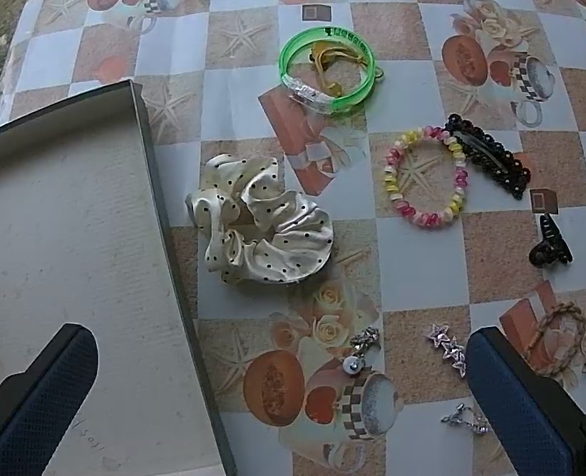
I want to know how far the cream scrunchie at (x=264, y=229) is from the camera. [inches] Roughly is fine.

12in

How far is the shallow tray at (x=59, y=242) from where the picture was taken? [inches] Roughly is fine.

12in

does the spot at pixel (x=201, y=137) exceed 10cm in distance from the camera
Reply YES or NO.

YES

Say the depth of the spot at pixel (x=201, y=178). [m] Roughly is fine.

0.30m

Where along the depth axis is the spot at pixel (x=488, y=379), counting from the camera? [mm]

98mm

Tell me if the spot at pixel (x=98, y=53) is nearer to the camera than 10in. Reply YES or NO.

NO

